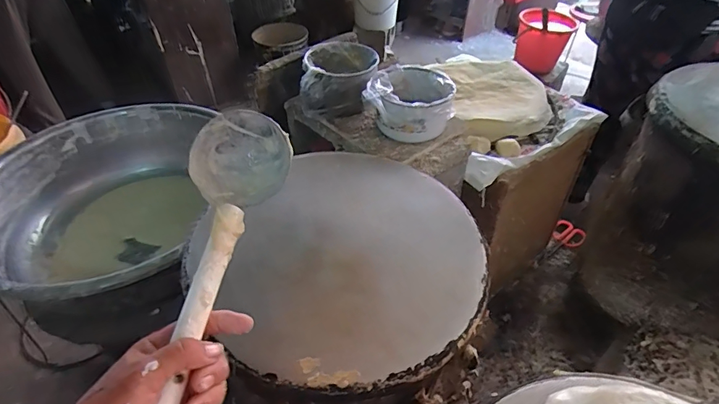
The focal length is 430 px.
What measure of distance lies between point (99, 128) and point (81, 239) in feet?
0.905

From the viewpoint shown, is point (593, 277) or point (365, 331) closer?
point (365, 331)

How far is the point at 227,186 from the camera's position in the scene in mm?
407

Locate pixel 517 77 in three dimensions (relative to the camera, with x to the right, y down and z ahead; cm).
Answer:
(42.4, -33.3, 115.7)

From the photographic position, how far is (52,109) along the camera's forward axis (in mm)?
1980

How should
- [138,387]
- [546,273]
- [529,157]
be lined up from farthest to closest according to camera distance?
[546,273]
[529,157]
[138,387]

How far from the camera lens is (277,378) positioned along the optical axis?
0.448 metres

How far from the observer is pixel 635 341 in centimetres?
93.6

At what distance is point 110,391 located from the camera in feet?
0.905

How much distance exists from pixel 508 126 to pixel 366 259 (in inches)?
23.81

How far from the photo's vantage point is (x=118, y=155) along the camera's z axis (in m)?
1.107

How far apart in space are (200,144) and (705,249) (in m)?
0.860

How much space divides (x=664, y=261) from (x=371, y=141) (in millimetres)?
612

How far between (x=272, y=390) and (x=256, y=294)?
10.7cm

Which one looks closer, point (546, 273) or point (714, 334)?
point (714, 334)

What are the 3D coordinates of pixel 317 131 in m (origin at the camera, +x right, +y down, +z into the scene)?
(-0.088, -0.147, 0.895)

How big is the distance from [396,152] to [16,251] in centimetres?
85.2

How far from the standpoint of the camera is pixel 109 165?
3.607 feet

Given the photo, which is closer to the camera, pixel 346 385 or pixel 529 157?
pixel 346 385

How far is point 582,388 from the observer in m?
0.442

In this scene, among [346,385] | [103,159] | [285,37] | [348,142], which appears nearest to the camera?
[346,385]

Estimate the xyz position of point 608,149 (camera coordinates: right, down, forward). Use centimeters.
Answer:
(91.0, -19.1, 158.3)

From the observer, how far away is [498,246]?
1109mm
